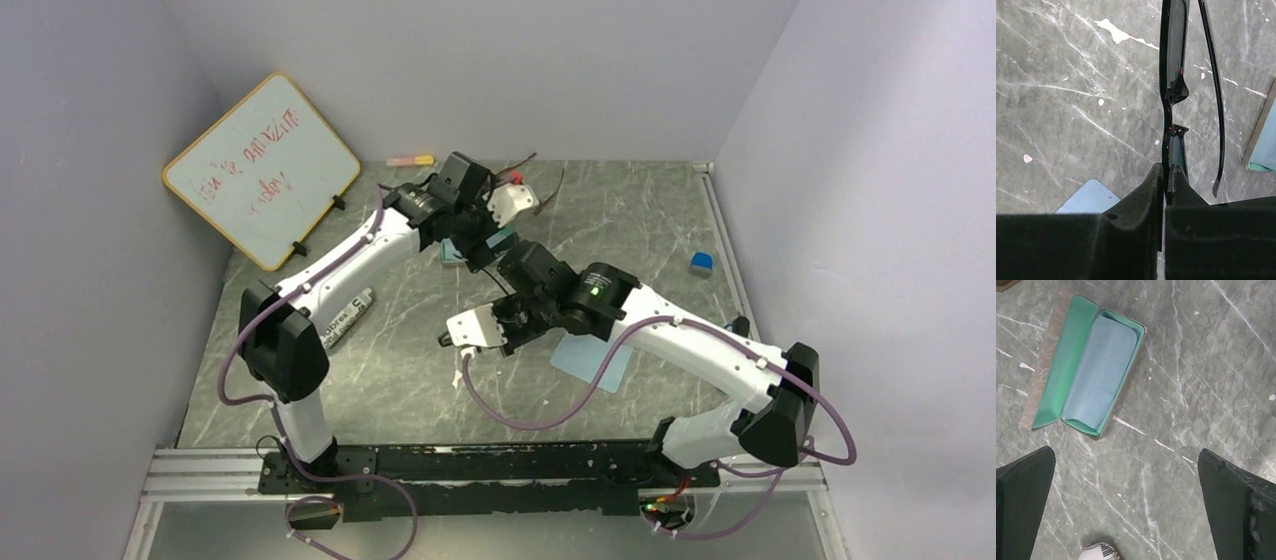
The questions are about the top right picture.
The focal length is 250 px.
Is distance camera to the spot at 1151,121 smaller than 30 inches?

Yes

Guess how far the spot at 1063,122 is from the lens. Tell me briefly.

12.4 inches or so.

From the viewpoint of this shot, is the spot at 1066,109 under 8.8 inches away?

No

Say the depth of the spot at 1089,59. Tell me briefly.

11.8 inches from the camera.

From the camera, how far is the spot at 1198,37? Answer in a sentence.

I'd estimate 12.6 inches.

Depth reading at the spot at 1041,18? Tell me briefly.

Around 10.8 inches.

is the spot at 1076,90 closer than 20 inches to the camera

Yes

